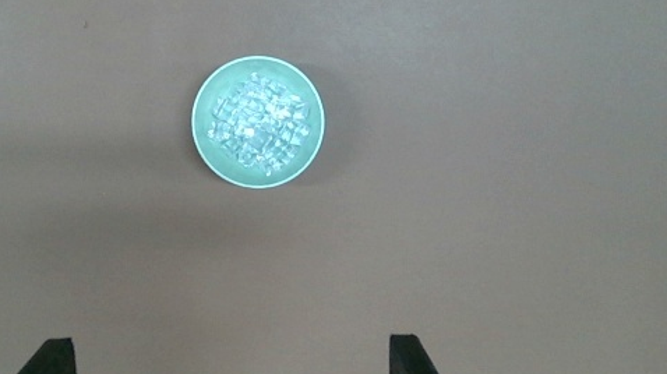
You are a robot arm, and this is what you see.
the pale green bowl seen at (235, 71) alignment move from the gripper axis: 2 centimetres left, 9 centimetres up
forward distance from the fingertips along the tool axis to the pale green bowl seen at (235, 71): 41 centimetres
